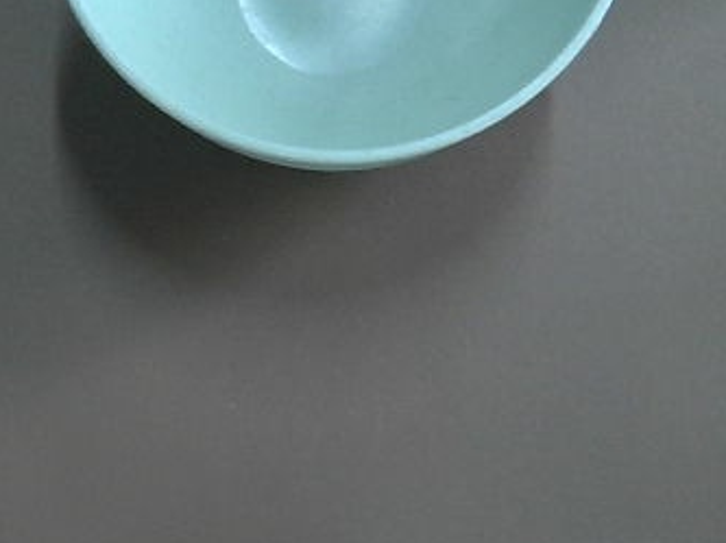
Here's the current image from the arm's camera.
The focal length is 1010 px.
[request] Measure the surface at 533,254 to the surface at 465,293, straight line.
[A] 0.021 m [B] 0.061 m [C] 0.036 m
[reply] A
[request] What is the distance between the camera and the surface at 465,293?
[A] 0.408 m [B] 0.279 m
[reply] B
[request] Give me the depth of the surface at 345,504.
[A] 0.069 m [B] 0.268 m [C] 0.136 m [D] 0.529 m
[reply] B
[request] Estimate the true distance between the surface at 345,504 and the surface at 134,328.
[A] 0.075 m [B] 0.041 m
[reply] A
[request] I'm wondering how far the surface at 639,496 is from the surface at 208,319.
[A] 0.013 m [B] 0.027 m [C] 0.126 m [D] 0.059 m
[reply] C
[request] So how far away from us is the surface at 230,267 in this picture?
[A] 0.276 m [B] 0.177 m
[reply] A
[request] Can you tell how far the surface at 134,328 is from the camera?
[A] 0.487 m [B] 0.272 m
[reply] B
